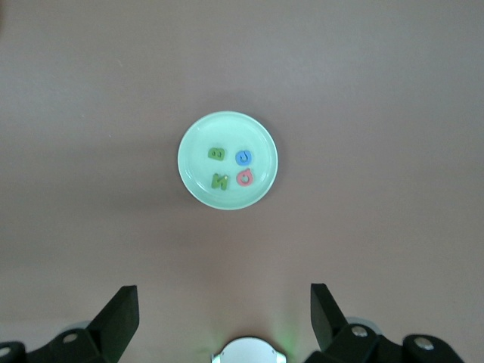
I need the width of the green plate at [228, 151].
19.6 cm

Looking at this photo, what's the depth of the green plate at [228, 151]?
Close to 59.6 cm.

